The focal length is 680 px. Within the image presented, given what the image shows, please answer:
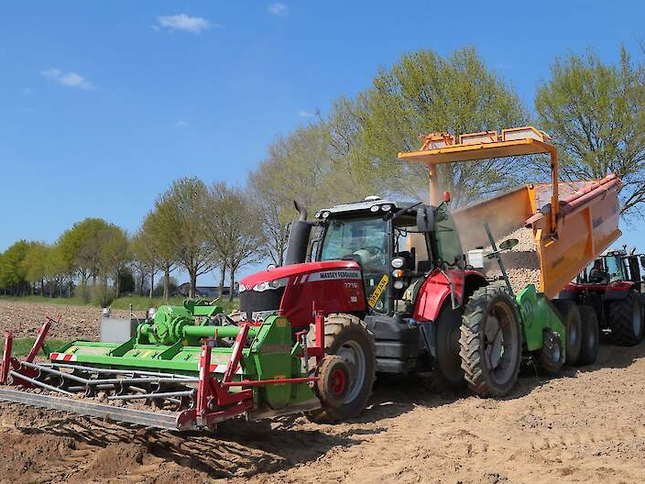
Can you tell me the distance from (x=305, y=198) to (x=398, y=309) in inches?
799

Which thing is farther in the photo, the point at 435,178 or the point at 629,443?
the point at 435,178

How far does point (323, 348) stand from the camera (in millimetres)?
6527

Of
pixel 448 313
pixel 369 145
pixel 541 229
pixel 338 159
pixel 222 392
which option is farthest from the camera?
pixel 338 159

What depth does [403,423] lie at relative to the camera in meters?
7.14

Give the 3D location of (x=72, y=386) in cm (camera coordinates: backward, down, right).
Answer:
(-673, 142, -246)

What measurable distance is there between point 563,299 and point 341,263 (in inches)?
227

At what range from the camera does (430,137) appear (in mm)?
11110

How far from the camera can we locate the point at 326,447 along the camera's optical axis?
607cm

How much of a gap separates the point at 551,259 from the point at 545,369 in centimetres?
176

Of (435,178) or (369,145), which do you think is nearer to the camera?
(435,178)

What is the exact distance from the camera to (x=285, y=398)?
6.01m

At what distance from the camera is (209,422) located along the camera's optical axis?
5131mm

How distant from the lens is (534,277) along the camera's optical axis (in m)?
10.7

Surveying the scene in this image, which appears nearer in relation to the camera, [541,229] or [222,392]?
[222,392]

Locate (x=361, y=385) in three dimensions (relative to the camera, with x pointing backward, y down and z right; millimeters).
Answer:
(-7070, 1492, 406)

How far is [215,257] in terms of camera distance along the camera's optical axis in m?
37.8

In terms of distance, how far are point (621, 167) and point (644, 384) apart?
1245cm

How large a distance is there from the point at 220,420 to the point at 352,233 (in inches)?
150

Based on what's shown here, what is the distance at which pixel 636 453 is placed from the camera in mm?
5754

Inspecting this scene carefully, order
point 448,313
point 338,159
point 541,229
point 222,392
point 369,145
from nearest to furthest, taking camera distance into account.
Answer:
1. point 222,392
2. point 448,313
3. point 541,229
4. point 369,145
5. point 338,159

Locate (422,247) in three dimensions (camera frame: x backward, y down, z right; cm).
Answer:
(-855, 7, 127)

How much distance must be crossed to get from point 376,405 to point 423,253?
1.97 metres
